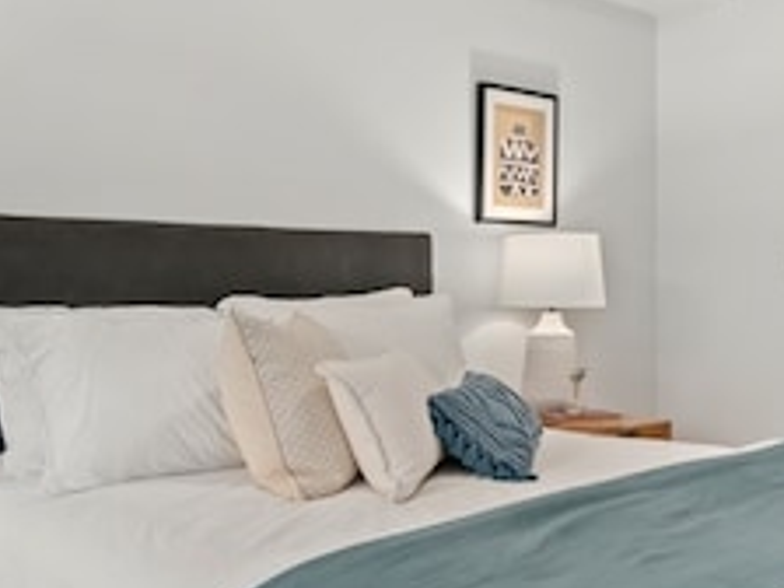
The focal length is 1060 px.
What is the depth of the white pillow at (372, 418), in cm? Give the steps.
Endpoints: (353, 358), (410, 499)
Real size ≈ 32.3 cm
Size in the image = √((410 − 353)² + (499 − 358)²) = 152 px
Depth = focal length × real size ÷ size in the image = 1060 × 32.3 ÷ 152 = 225.2 cm
